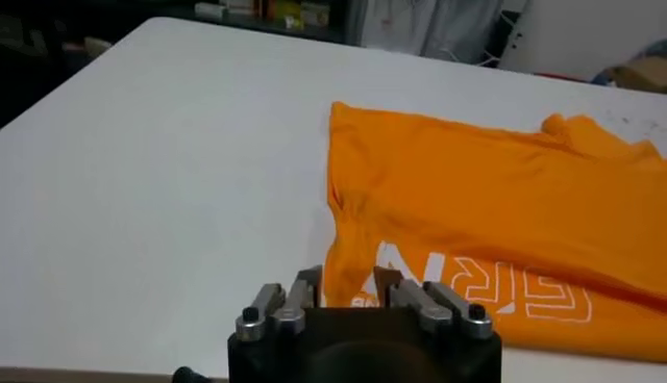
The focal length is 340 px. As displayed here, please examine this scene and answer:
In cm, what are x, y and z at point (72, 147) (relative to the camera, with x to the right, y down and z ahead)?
(-26.4, -5.0, 34.3)

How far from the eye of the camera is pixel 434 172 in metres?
0.40

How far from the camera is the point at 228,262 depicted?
0.27 metres

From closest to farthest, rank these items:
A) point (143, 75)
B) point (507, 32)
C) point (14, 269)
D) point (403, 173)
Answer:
1. point (14, 269)
2. point (403, 173)
3. point (143, 75)
4. point (507, 32)

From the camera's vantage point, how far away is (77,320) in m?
0.22

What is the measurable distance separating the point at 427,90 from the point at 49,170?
51.2cm

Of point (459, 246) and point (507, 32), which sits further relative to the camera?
point (507, 32)

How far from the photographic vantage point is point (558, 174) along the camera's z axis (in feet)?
1.42

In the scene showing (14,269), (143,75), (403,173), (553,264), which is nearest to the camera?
(14,269)

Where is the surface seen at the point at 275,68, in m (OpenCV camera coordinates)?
(-0.092, -0.203, 0.542)

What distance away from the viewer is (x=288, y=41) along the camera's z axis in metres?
0.63

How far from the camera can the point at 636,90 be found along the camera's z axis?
6.027ft

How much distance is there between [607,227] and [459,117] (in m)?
0.23

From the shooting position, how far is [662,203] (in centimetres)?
41.9

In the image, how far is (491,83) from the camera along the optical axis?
62.7 cm

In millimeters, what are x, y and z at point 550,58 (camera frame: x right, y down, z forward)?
(1280, -815, 2009)

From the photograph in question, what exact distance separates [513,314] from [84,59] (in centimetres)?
224.3

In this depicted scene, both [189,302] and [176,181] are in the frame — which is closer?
[189,302]

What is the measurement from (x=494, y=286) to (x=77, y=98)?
498 mm

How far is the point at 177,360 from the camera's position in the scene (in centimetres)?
21.6

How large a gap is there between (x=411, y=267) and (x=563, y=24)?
2241mm

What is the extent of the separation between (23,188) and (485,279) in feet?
1.34
